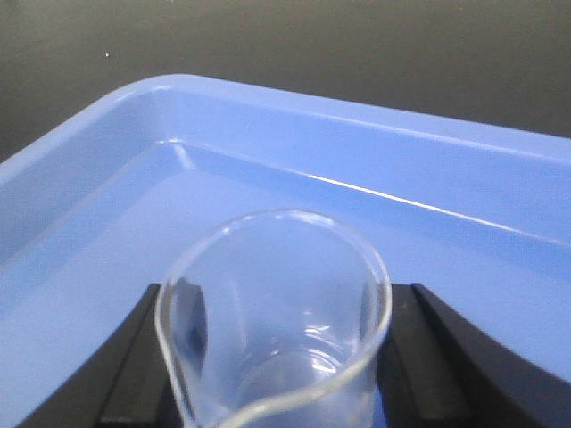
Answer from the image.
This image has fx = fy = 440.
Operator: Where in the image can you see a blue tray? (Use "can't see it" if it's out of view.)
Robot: (133, 206)
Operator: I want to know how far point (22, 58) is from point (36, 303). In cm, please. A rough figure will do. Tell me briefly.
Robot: roughly 30 cm
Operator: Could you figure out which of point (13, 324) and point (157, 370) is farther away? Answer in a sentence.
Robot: The more distant is point (13, 324).
